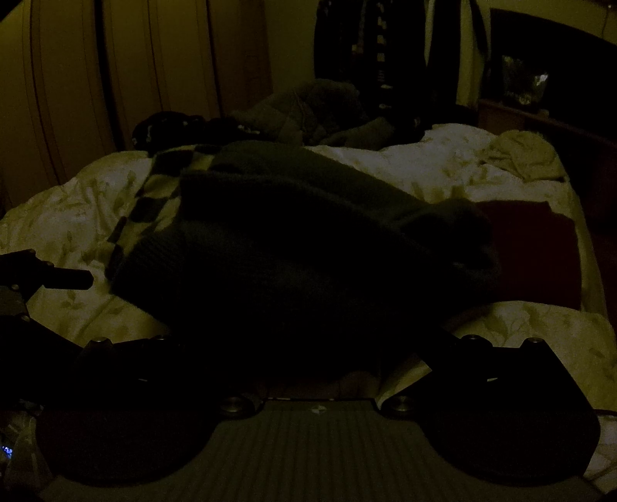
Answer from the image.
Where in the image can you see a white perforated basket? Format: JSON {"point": null}
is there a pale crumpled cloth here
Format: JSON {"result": true}
